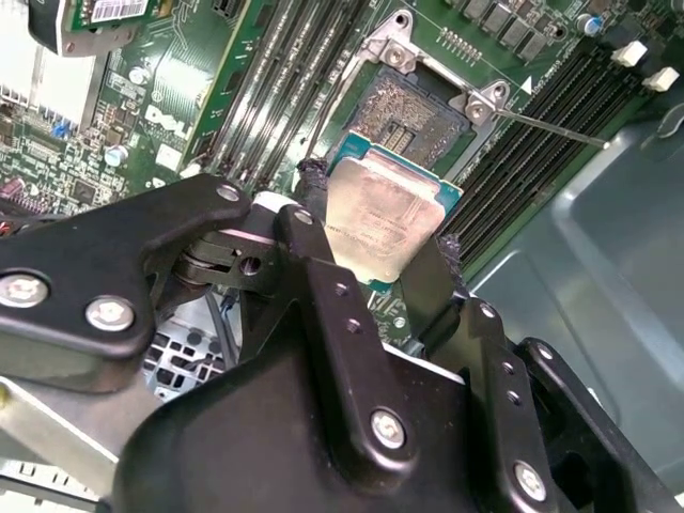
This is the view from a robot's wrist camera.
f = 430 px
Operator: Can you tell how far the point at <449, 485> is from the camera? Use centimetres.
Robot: 6.7
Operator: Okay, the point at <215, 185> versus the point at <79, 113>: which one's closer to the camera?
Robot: point at <215, 185>
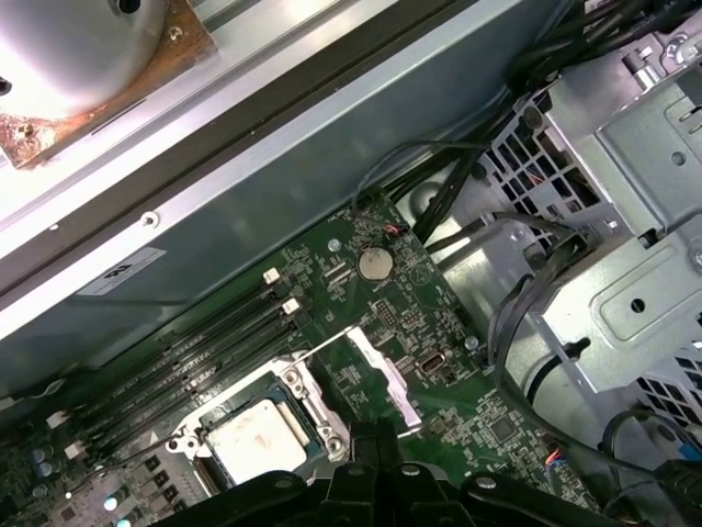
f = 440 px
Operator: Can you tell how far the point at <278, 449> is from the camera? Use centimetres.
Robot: 24.9
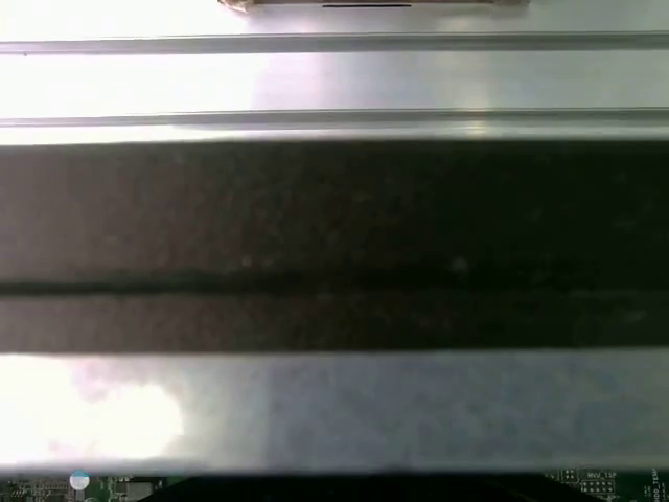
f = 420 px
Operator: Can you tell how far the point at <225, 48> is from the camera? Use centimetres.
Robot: 20.5
